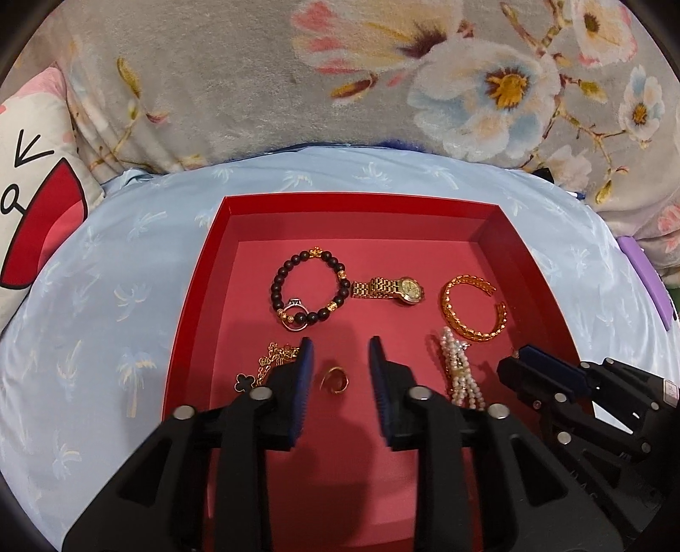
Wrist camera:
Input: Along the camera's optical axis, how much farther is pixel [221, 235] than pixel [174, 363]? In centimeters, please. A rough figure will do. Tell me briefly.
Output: Something like 7 cm.
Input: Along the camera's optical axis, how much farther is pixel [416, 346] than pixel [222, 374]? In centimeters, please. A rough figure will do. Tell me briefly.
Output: Something like 2 cm.
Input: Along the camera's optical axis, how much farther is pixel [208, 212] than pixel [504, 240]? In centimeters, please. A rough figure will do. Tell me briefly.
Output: Something like 4 cm.
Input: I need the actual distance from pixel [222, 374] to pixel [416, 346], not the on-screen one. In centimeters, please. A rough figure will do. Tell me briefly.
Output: roughly 13 cm
